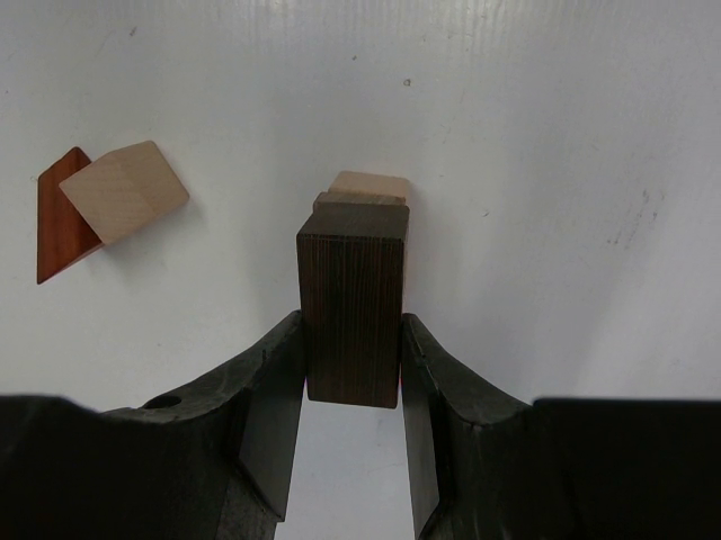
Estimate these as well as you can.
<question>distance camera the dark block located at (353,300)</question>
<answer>The depth is 12.8 cm.</answer>
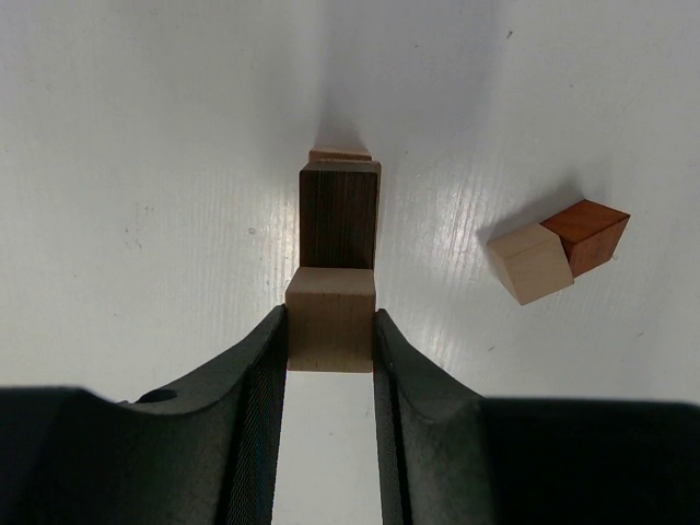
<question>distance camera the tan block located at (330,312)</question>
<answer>The depth is 14.2 cm.</answer>
